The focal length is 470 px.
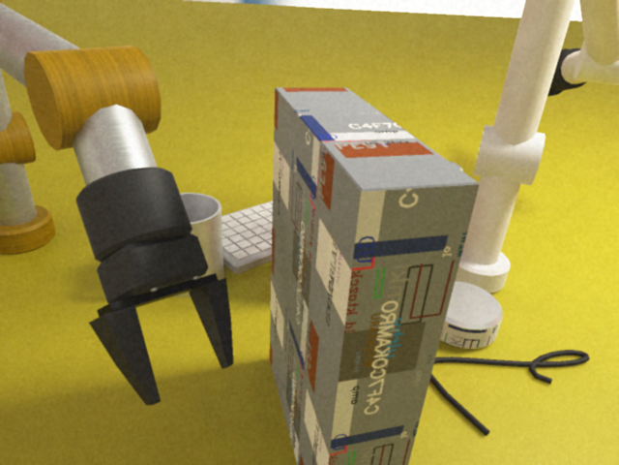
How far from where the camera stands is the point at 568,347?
1.718 ft

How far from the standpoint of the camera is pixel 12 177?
0.591m

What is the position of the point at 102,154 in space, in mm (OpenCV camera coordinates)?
(-137, -52, 313)

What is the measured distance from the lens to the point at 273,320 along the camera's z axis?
44.0 centimetres

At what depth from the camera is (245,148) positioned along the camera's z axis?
1018 millimetres

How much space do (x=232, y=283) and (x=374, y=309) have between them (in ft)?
1.256

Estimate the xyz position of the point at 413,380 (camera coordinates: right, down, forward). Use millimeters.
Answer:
(59, 83, 267)

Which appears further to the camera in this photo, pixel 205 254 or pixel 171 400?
pixel 205 254

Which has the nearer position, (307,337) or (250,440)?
(307,337)

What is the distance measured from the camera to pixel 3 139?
22.16 inches

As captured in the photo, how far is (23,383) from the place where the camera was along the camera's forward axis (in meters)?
0.438

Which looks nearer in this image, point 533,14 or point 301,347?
point 301,347

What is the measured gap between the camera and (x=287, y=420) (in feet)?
1.339

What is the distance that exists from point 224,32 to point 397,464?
2.680 metres

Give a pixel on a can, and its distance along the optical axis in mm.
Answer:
(471, 318), 503 mm

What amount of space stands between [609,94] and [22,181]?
191.0 cm

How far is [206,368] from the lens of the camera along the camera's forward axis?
0.467 meters

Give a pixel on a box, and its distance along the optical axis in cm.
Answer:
[358,274], 21.9 cm

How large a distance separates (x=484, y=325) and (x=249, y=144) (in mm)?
693
